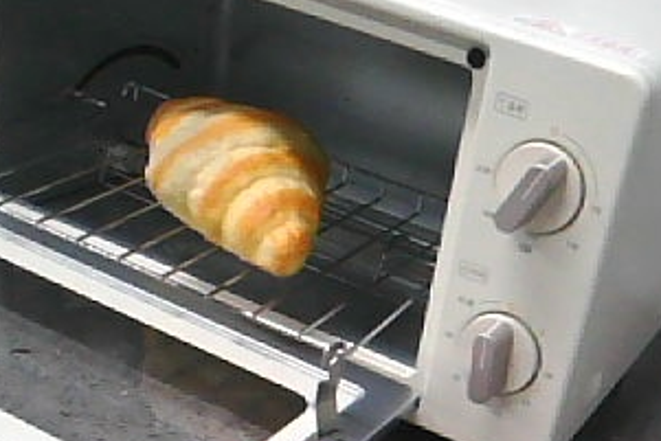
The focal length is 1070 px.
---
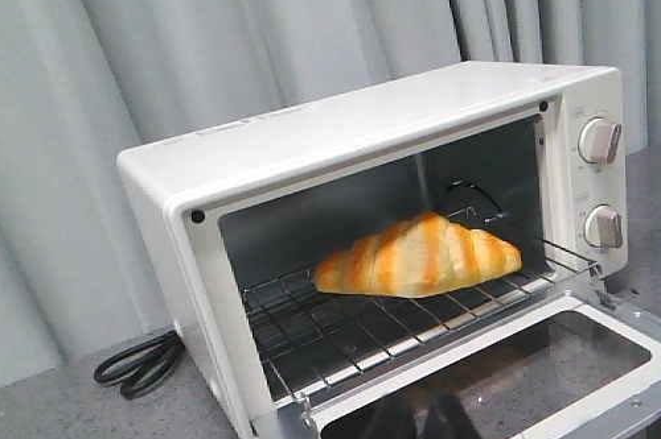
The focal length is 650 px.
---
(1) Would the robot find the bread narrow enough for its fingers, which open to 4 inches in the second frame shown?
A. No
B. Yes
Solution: B.
